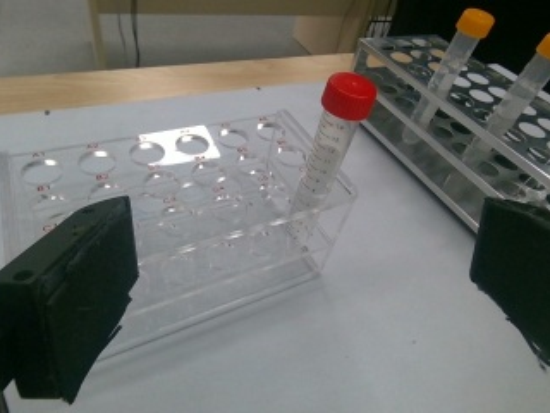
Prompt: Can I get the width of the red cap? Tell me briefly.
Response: About 20 millimetres.

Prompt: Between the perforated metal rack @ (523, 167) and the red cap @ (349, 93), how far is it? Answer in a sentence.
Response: It comes to 160 millimetres.

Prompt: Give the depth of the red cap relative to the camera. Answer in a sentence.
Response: It's roughly 146 millimetres from the lens.

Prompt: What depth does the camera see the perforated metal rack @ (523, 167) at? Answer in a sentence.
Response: It's about 236 millimetres away.

